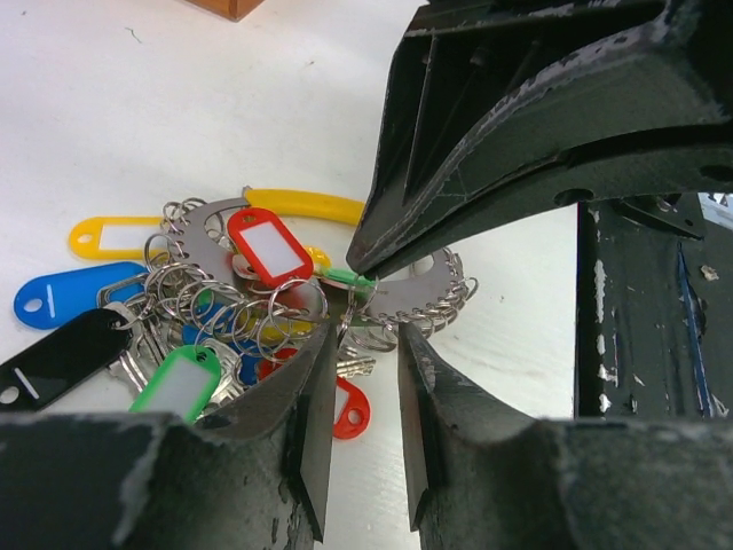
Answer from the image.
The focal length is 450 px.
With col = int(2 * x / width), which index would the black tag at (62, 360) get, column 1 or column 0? Column 0
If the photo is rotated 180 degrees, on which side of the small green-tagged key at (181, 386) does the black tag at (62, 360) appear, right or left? Right
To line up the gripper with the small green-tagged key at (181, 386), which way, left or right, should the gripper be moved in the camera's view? Left
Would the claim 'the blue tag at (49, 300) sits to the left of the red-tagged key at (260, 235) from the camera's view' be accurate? Yes
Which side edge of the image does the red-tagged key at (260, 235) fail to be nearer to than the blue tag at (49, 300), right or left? Left
